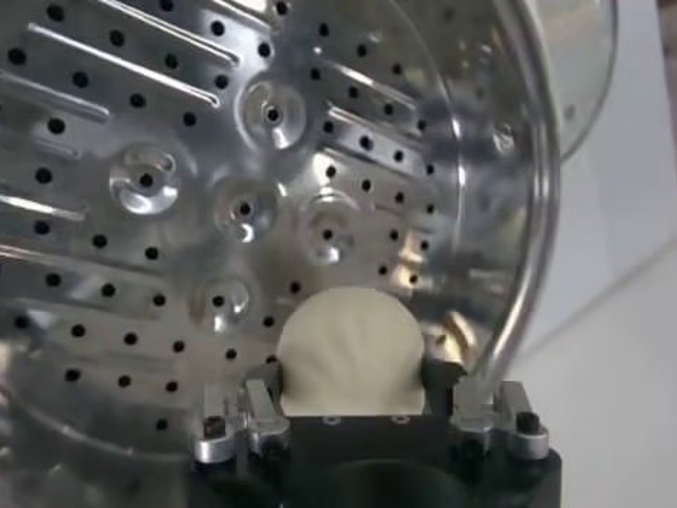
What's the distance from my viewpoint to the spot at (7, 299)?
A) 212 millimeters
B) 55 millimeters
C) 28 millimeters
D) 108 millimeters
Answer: A)
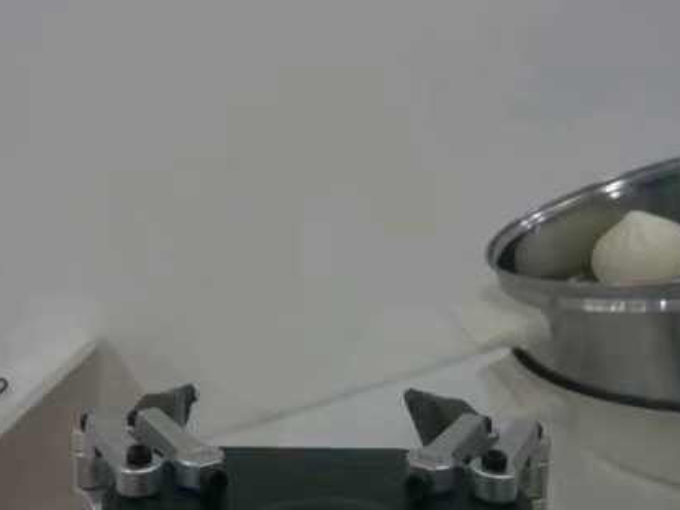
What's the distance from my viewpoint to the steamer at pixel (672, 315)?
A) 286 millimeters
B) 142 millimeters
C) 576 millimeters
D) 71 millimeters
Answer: A)
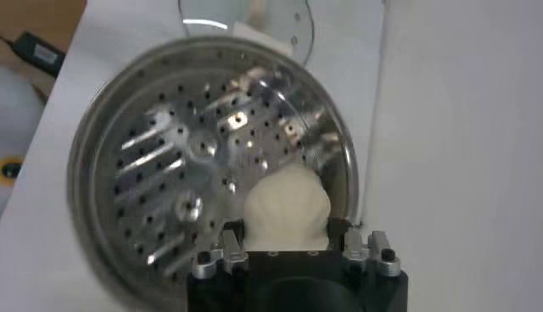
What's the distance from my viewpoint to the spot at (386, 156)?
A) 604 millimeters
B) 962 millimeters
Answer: A)
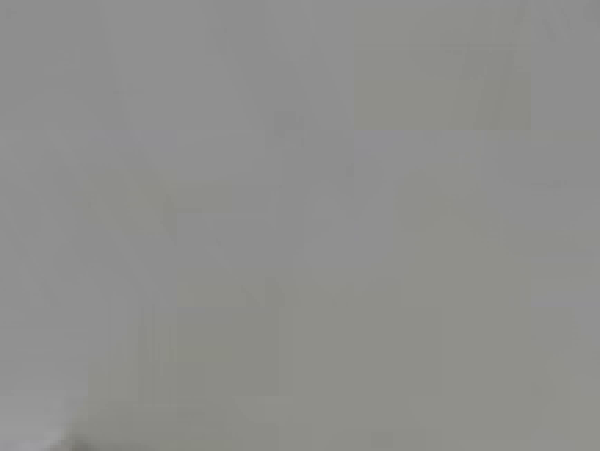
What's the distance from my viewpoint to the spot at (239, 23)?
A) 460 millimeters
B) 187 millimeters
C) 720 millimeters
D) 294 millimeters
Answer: C)
